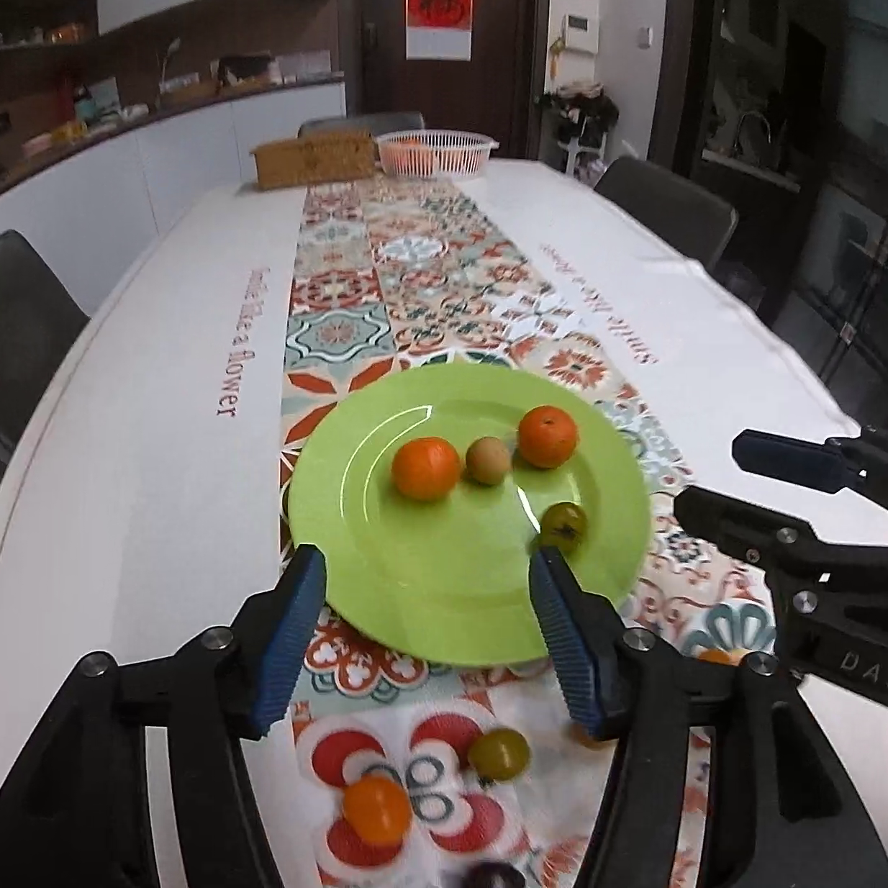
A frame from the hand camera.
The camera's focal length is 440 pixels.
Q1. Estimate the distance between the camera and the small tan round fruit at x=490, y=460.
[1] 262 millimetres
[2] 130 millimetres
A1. [1]

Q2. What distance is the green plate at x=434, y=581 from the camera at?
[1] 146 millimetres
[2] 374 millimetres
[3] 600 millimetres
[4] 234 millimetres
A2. [4]

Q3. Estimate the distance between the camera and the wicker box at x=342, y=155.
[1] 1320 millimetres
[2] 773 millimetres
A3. [2]

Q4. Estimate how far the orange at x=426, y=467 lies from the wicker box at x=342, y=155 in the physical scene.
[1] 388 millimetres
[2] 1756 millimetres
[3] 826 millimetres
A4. [3]

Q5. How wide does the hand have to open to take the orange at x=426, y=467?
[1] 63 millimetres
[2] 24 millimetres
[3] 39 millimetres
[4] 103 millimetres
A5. [3]

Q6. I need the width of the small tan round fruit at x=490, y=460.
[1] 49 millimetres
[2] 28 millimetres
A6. [2]

